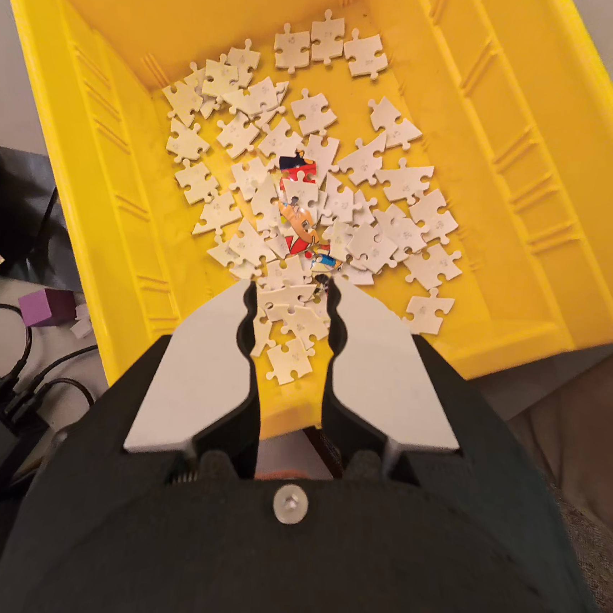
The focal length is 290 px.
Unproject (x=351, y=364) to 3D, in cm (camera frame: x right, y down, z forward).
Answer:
(1.2, 1.6, 8.2)

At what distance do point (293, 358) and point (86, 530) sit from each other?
0.161m

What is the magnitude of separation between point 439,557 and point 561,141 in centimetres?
15.8

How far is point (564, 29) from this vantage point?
111 millimetres

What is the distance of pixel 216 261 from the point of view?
8.54 inches

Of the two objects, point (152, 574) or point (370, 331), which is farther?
point (370, 331)

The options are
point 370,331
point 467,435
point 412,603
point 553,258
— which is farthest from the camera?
point 553,258

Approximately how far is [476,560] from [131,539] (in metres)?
0.053

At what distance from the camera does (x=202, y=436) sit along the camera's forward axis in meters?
0.062

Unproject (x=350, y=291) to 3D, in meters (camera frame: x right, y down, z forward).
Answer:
(0.017, -0.006, 0.115)

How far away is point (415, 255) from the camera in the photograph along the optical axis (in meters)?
0.204

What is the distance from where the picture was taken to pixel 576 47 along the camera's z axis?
109 millimetres

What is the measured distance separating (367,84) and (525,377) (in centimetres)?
23.6

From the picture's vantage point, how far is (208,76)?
8.70 inches

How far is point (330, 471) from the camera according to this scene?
0.217m

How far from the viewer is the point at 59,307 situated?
22.2 cm

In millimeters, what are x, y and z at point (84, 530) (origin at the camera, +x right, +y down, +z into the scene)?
(-38, 38, 47)

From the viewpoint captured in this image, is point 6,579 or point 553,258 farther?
point 553,258

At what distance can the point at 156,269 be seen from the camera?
163mm

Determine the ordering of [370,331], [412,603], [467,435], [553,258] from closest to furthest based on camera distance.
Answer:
[412,603]
[467,435]
[370,331]
[553,258]

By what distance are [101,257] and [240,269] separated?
97mm

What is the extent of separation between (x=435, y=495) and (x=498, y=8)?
0.192 metres
